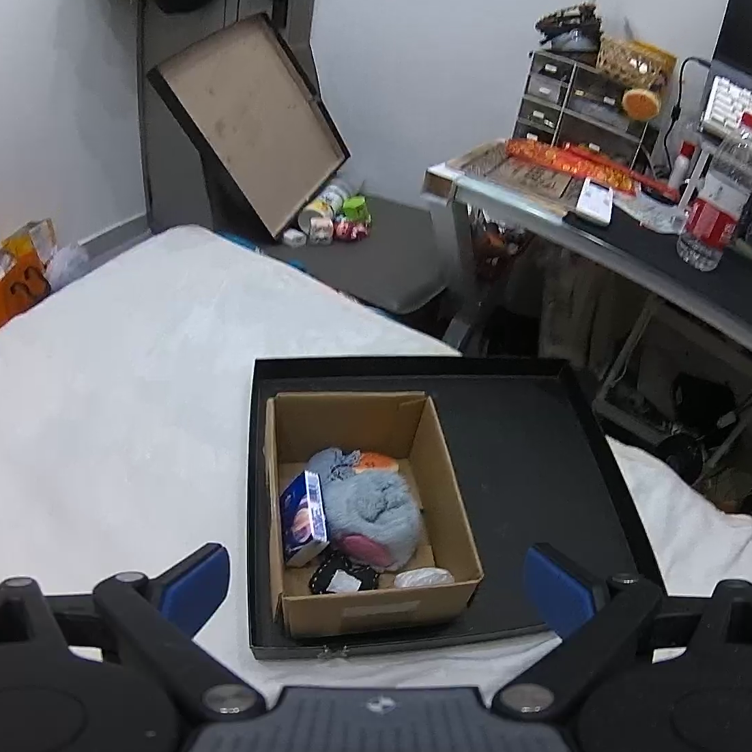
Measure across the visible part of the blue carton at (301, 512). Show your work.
Actual size ≈ 7.8 cm
Opposite edges: (298, 475), (307, 564)
Size in the image = √((307 - 298)² + (564 - 475)²) = 89 px
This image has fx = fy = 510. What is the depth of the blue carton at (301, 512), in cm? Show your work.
Depth = focal length × actual size / size in the image = 510 × 7.8 / 89 = 44.7 cm
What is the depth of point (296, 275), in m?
0.749
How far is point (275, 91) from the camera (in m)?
0.852
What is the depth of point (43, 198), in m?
1.232
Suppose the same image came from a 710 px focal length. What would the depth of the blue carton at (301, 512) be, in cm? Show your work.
Depth = focal length × actual size / size in the image = 710 × 7.8 / 89 = 62.2 cm
